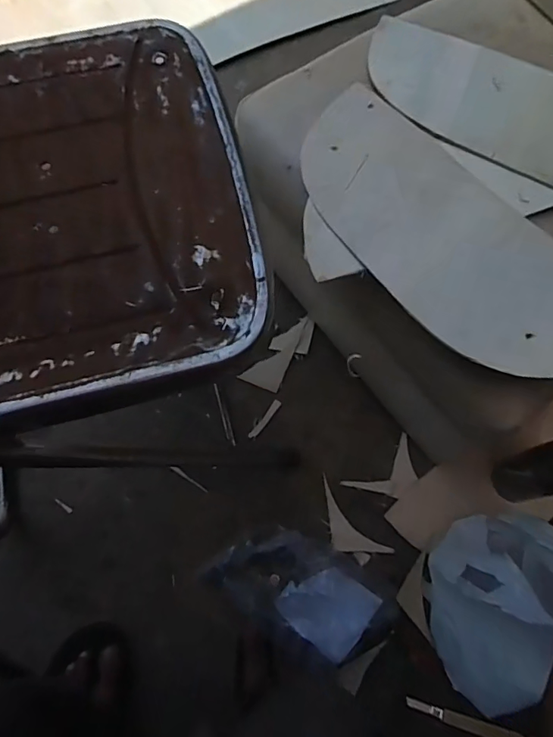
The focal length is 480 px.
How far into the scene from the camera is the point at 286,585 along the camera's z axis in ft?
2.184

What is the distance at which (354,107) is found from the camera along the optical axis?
0.579 metres

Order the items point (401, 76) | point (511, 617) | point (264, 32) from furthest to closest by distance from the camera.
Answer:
point (264, 32) → point (401, 76) → point (511, 617)

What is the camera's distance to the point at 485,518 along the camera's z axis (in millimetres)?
652

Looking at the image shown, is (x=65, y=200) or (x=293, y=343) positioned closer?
(x=65, y=200)

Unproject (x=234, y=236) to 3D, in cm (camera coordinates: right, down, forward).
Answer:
(-3.3, -10.5, 38.2)

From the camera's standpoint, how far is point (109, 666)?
2.058ft

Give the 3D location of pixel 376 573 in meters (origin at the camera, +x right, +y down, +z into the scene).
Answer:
(0.142, 0.293, 0.683)

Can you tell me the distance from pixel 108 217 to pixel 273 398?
0.434 meters

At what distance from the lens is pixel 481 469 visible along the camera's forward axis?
699 millimetres

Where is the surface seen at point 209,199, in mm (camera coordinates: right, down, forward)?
(-55, -139, 393)

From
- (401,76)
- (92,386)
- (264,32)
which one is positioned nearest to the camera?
(92,386)

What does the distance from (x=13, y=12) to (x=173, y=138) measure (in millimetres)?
1001

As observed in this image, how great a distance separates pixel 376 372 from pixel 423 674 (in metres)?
0.417

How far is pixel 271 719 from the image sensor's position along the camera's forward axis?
24.02 inches

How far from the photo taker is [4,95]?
43.7 cm

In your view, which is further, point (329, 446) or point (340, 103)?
point (329, 446)

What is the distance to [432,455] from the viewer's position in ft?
2.387

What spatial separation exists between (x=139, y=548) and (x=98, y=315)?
1.467 feet

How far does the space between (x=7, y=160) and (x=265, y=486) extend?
1.687 ft

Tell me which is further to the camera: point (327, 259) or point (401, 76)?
point (401, 76)

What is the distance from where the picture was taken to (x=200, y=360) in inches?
13.58

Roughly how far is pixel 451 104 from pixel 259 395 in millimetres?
471
